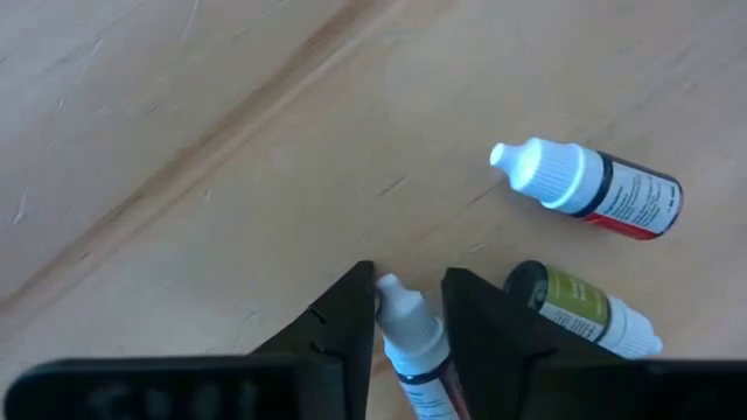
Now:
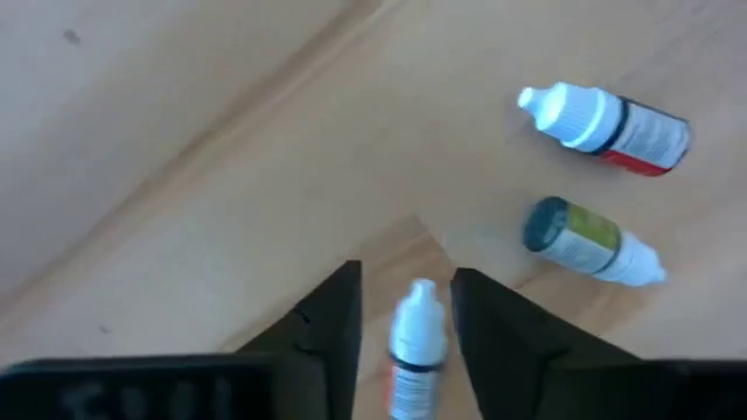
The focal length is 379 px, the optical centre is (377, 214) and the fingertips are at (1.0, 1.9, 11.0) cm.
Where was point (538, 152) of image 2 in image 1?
[515, 212]
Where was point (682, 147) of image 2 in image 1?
[673, 210]
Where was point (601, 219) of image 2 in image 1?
[586, 285]
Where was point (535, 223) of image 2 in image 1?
[514, 290]
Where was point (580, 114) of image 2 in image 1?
[559, 174]
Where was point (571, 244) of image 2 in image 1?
[556, 316]
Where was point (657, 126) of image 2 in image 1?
[645, 187]
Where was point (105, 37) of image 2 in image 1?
out of view
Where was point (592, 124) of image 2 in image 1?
[573, 184]
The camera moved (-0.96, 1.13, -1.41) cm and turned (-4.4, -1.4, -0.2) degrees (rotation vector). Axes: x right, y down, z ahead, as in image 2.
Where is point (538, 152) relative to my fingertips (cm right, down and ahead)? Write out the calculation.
In image 1: (515, 212)
Lens distortion: small
Without the rotation = (515, 212) rotated by (4.4, 1.4, 0.2) degrees = (526, 183)
Disparity in y = 183 - 152 = 31 px
Pixels from centre = 183 - 214 = -31 px
Depth = (focal length × move down - pixels from centre × move ahead) / disparity = (379 × 1.13 - (-31) × (-1.41)) / 31 = (428.27 - 43.71) / 31 = 384.56 / 31 = 12.4 cm
Right of the camera = (x - centre x) × depth / focal length = (538 - 377) × 12.4 / 379 = 5.3 cm
Down from the camera = (y - centre y) × depth / focal length = (152 - 214) × 12.4 / 379 = -2.0 cm
From the fingertips = (right, down, depth) - fingertips = (5.3, -2.0, 12.4) - (1.0, 1.9, 11.0) = (4.3, -3.9, 1.4) cm
Is that point where the fingertips would close? no
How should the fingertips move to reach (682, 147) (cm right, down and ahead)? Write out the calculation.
In image 1: (673, 210)
Lens distortion: small
Without the rotation = (673, 210) rotated by (4.4, 1.4, 0.2) degrees = (689, 182)
Disparity in y = 182 - 147 = 35 px
Pixels from centre = 182 - 214 = -32 px
Depth = (focal length × move down - pixels from centre × move ahead) / disparity = (379 × 1.13 - (-32) × (-1.41)) / 35 = (428.27 - 45.12) / 35 = 383.15 / 35 = 10.9 cm
Right of the camera = (x - centre x) × depth / focal length = (682 - 377) × 10.9 / 379 = 8.8 cm
Down from the camera = (y - centre y) × depth / focal length = (147 - 214) × 10.9 / 379 = -1.9 cm
From the fingertips = (right, down, depth) - fingertips = (8.8, -1.9, 10.9) - (1.0, 1.9, 11.0) = (7.8, -3.8, -0.1) cm
Is that point where the fingertips would close? no
